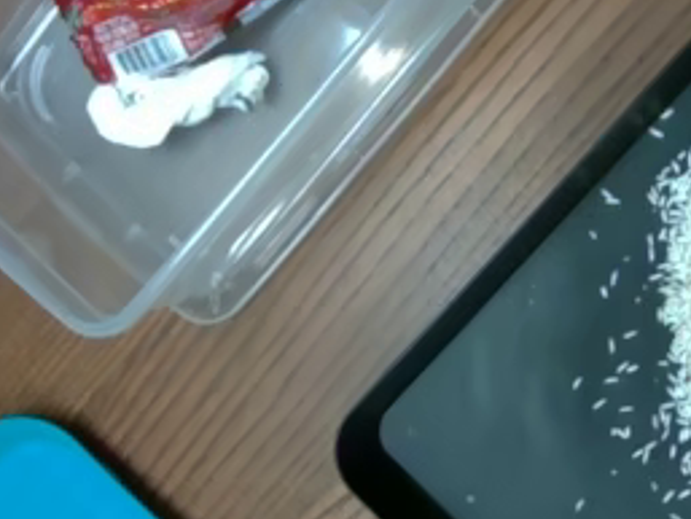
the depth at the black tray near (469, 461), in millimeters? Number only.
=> 413
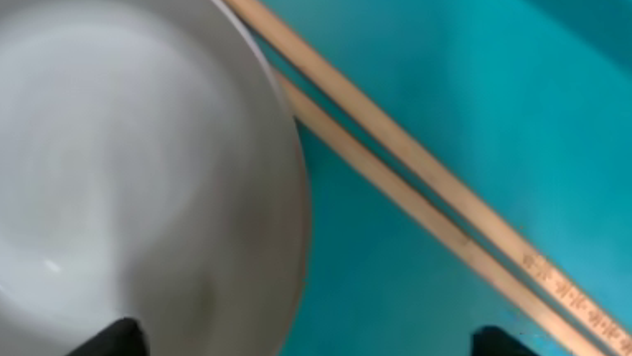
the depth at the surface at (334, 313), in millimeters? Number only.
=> 160
